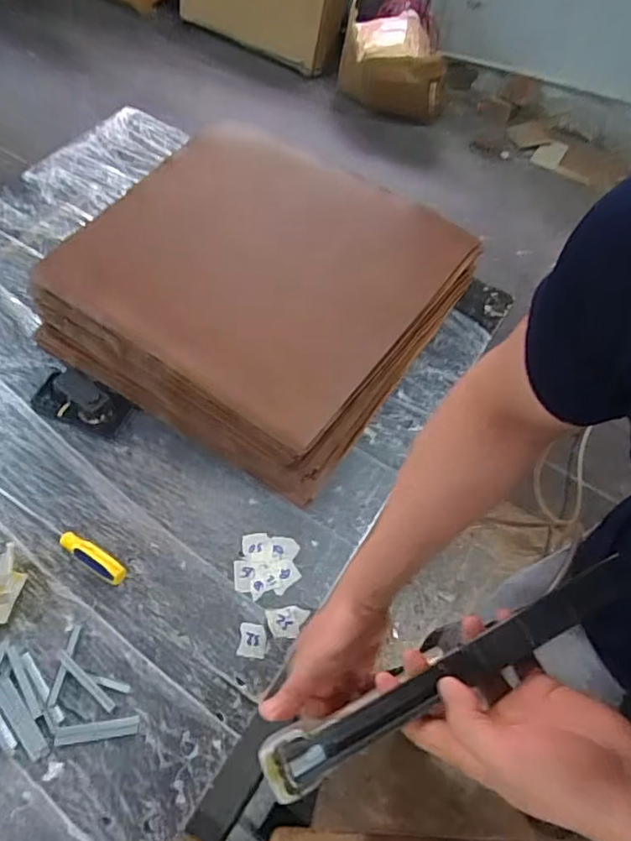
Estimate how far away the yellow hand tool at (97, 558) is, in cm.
85.2
